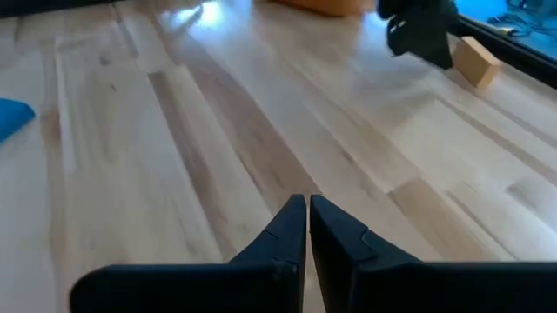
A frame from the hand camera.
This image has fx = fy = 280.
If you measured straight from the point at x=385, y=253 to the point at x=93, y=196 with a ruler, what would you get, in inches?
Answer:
Straight line: 8.8 in.
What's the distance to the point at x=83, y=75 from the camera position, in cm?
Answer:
Approximately 31.1 cm.
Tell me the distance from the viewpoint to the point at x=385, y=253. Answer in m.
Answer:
Maybe 0.062 m.
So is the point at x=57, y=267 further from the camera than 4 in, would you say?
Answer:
yes
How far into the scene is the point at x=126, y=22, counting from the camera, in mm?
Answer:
Roughly 395 mm from the viewpoint.
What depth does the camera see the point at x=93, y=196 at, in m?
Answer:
It's 0.212 m away.
